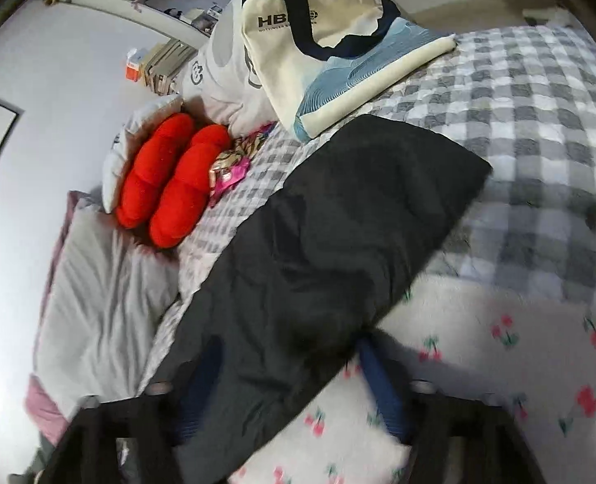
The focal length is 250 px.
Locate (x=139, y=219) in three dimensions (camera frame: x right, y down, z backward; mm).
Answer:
(-423, -72, -588)

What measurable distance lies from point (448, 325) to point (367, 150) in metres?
0.13

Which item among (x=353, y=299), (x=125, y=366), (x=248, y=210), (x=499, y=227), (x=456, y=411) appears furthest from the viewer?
(x=125, y=366)

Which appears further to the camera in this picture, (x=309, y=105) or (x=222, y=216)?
(x=222, y=216)

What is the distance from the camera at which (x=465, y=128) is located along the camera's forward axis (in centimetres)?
12.5

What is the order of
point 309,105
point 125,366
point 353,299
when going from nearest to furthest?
point 353,299
point 309,105
point 125,366

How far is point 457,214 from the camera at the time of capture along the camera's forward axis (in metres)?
0.11

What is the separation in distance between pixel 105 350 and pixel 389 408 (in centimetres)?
73.6

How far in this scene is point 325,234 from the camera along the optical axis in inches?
6.18

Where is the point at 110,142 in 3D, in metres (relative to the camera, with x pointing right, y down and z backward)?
(-0.746, -0.431, -0.767)

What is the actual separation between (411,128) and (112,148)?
2.404ft

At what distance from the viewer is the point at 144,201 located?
559 millimetres

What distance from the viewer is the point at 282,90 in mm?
304

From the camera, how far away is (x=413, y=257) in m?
0.12

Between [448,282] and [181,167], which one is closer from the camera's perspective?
[448,282]

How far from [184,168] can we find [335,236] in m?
0.53

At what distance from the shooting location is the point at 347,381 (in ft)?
0.38

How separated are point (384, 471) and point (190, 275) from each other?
48.0 centimetres

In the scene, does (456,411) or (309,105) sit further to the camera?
(309,105)

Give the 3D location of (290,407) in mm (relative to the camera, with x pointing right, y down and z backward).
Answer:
(-4, 94, -124)

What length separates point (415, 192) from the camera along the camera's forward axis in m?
0.13

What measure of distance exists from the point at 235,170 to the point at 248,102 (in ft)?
0.60

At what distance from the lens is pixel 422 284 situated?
11.0 centimetres
